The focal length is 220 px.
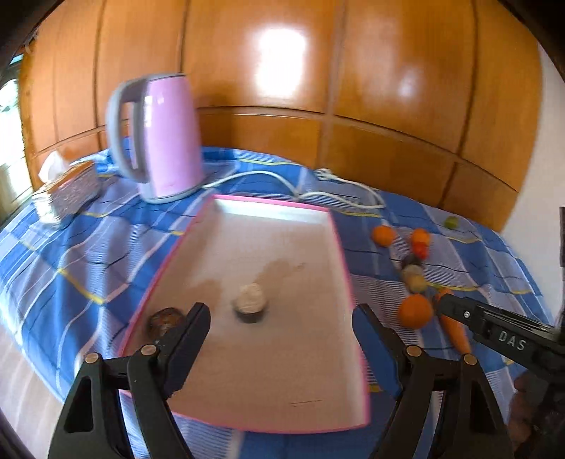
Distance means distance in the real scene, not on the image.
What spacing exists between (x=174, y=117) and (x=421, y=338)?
1.572 feet

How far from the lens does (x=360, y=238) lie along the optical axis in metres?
0.33

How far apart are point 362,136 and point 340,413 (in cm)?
53.7

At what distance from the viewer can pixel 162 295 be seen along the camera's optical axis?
0.621 feet

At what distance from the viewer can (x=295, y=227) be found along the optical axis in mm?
330

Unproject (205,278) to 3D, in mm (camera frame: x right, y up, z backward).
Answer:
(-84, -36, -233)

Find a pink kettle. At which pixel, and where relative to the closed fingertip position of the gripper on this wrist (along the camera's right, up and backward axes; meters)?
(159, 138), offset (-0.204, 0.217, -0.161)

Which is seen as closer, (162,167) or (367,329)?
(367,329)

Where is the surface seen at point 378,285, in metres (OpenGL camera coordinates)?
(0.126, -0.051, -0.259)

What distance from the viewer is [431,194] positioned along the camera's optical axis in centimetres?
50.4

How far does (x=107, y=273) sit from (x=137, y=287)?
5.6 cm

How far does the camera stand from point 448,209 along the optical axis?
20.31 inches

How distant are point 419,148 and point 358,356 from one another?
536mm

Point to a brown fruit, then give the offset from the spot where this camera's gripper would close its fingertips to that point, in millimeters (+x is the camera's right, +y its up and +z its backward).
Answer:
(164, 320), offset (-98, -28, -27)

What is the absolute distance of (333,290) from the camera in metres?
0.24

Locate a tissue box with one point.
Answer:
(69, 191)

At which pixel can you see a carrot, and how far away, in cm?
(456, 330), 18.2 cm

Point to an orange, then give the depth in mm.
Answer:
(416,311), 192 mm

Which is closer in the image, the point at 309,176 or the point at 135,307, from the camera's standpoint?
the point at 135,307

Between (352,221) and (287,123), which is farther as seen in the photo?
(287,123)

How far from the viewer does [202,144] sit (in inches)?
20.19

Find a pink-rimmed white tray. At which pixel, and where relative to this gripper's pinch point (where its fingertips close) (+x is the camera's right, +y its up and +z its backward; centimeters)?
[247,371], offset (-2.7, -6.9, -2.7)

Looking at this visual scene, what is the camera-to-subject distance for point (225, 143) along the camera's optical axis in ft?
1.66
